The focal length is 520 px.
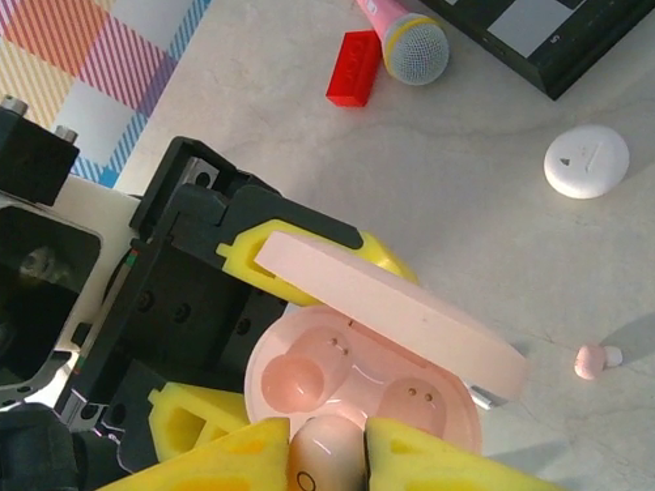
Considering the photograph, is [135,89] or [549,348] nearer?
[549,348]

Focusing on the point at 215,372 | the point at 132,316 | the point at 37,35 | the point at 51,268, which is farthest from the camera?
the point at 37,35

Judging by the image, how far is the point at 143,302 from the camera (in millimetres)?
151

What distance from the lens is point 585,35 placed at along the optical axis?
334 mm

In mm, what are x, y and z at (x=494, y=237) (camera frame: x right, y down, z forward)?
(120, -6, 370)

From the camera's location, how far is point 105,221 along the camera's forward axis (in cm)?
15.2

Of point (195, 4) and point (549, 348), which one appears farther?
point (195, 4)

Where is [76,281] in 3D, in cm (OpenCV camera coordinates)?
(-6.1, 0.9, 12.2)

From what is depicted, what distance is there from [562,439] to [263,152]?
0.361 meters

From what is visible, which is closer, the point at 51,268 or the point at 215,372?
the point at 51,268

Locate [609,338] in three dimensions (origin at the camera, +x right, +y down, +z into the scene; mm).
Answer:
(173, 58, 316)

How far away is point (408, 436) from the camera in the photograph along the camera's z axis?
3.20 inches

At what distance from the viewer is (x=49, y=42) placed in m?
0.581

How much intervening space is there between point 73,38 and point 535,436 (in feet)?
2.057

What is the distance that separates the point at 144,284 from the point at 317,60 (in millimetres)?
412

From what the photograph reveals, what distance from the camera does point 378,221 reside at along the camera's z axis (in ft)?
1.396

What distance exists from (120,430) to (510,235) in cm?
29.7

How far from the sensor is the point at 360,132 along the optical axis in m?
0.458

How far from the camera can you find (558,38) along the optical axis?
13.33 inches

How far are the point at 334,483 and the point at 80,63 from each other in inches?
26.09

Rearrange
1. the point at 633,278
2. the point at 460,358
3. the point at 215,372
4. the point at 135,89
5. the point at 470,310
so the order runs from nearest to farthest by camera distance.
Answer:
the point at 460,358, the point at 215,372, the point at 633,278, the point at 470,310, the point at 135,89

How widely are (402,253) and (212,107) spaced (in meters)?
0.303

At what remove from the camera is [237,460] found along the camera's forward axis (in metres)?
0.074
